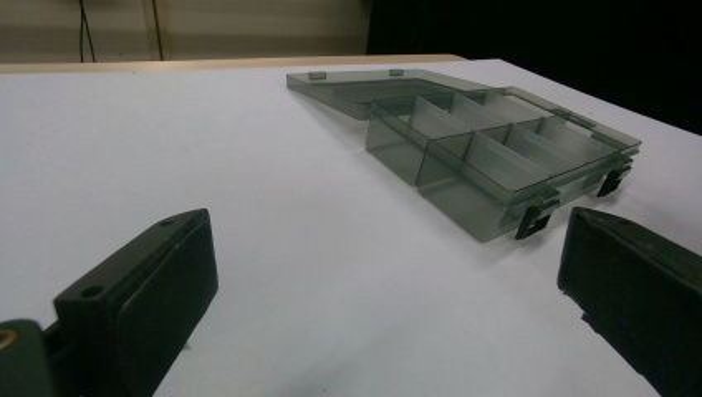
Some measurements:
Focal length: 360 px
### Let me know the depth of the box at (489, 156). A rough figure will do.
252 millimetres

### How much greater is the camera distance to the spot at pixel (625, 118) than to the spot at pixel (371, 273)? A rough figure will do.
301 millimetres

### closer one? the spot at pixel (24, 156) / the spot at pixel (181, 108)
the spot at pixel (24, 156)

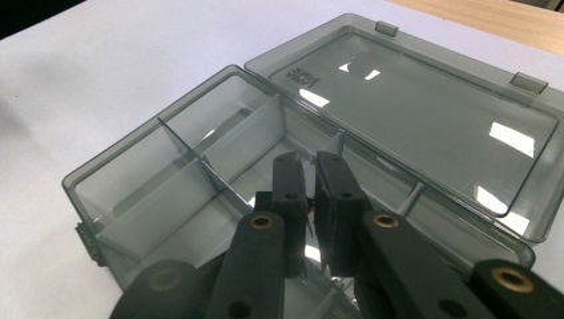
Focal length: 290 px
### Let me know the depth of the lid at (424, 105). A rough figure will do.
210 millimetres

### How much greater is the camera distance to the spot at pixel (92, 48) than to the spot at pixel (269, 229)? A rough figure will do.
245 millimetres

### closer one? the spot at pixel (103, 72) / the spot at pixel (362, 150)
the spot at pixel (362, 150)

